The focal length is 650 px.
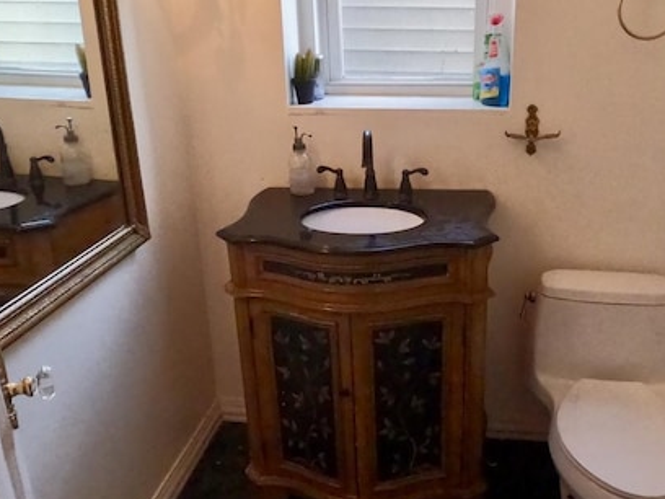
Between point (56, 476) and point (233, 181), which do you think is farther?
point (233, 181)

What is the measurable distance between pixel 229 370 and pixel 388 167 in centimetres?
94

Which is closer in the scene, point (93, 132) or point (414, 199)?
point (93, 132)

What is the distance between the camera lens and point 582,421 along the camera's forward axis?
5.22 ft

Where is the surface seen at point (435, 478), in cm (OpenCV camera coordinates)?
(29, 63, 177)

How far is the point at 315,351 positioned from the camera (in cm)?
166

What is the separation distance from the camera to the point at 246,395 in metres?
1.80

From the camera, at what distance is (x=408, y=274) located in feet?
5.06

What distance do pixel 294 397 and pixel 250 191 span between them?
66 centimetres

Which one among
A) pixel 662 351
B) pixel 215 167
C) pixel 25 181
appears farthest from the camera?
pixel 215 167

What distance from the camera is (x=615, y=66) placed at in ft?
5.51

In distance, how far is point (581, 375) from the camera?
179cm

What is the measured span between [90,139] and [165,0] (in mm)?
551

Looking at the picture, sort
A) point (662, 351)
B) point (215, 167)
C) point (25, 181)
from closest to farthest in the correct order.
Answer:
point (25, 181), point (662, 351), point (215, 167)

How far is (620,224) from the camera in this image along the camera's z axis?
1827 millimetres

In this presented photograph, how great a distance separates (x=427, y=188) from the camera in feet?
6.33

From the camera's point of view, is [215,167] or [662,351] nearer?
[662,351]

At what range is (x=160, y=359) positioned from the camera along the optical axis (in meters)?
1.95

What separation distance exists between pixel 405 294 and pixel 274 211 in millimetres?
455

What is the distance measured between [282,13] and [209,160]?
0.50 m

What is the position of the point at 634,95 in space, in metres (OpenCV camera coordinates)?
(0.83, -0.42, 1.69)

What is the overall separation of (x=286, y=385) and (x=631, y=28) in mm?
1325

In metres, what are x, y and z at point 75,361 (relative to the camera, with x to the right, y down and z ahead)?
(-0.57, 0.25, 1.54)
